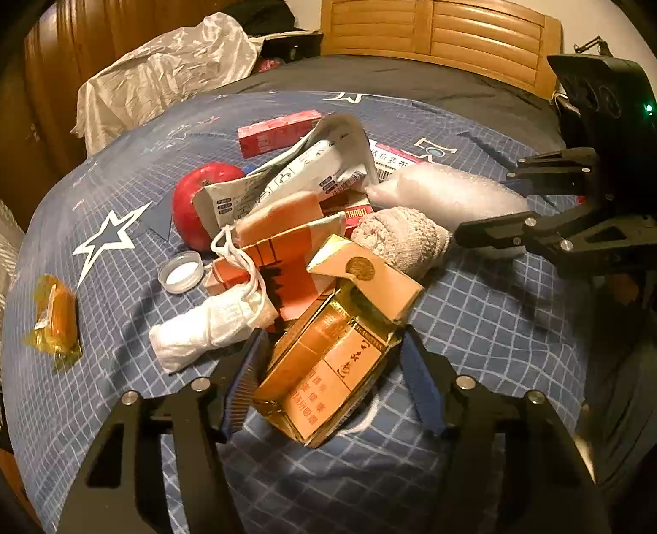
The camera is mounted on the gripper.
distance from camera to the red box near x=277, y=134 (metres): 0.32
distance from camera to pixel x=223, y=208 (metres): 0.16
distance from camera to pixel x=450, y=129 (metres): 0.36
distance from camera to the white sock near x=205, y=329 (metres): 0.12
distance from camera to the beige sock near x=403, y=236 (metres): 0.13
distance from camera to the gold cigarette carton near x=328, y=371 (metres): 0.10
